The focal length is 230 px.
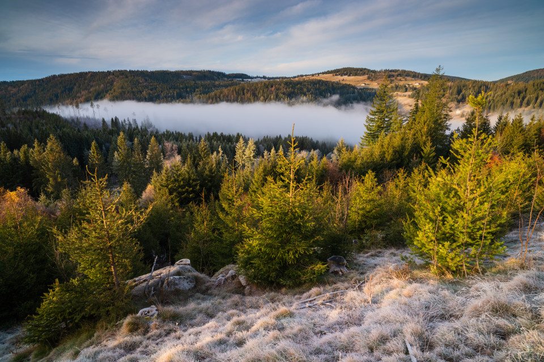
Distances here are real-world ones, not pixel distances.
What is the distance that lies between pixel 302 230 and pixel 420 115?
4451cm

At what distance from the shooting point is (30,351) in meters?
9.41

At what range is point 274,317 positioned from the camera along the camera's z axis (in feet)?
24.0

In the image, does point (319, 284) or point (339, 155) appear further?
point (339, 155)

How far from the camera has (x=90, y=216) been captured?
9984 mm

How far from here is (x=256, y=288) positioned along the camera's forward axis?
1136cm

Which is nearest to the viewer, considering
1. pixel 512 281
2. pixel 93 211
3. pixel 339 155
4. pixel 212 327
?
pixel 512 281

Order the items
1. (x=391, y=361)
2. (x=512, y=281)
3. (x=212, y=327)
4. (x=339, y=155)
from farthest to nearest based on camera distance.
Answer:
1. (x=339, y=155)
2. (x=212, y=327)
3. (x=512, y=281)
4. (x=391, y=361)

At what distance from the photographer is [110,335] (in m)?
8.19

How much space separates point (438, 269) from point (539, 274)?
2648 mm

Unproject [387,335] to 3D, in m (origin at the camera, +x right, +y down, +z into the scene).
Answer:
(2.42, 3.25, 4.91)

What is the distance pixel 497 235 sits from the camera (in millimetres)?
11797

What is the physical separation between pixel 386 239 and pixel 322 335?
43.1 feet

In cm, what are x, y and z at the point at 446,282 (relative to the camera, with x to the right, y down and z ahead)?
(541, 316, 726)

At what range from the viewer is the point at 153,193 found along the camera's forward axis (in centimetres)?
3669

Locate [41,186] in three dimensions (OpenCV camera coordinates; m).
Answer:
(-52.63, 1.36, 53.34)

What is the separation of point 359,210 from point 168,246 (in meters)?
22.8

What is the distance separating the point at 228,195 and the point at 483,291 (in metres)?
16.3

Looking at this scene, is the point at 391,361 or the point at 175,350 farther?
the point at 175,350

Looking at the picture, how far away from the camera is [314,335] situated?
5.65 m

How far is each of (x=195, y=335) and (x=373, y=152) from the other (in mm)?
36879

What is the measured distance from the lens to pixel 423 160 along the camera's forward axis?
30.9m
